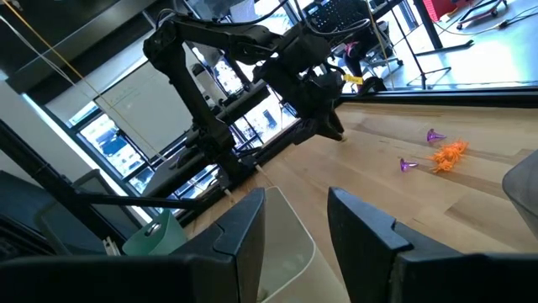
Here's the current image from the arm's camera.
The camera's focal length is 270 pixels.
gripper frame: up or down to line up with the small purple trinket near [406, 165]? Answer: down
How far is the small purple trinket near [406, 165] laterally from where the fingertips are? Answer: 7 inches to the right
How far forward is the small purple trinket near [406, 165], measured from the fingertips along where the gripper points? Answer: about 10 inches
